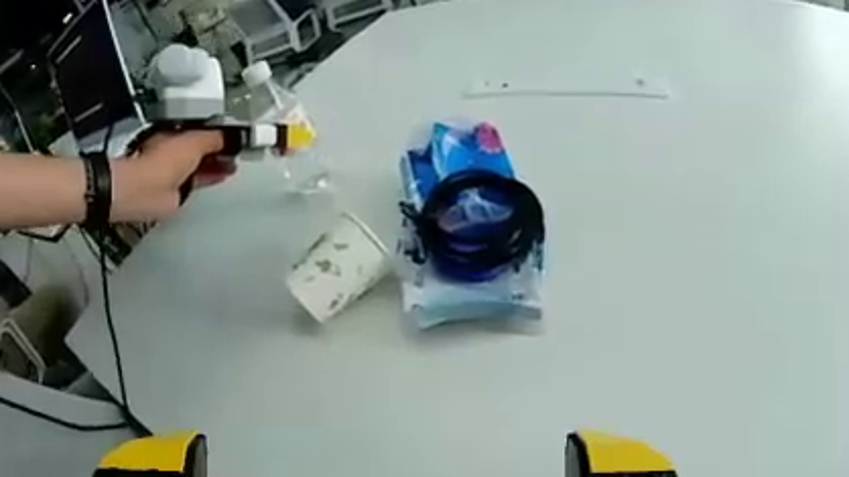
- After a quarter turn clockwise of the image, which of the white paper cup or the bottle at (279, 108) lies closer to the left edge?
A: the bottle
B: the white paper cup
- B
- Which way would a fan aimed from the bottle at (279, 108) at the blue soft packet at (466, 222) push the air, right or left as seen by the camera?
A: left
B: right
- B
- If the white paper cup were pushed toward the right edge of the photo, would it get horizontally farther from the blue soft packet at (466, 222)?
A: no
B: yes
- A
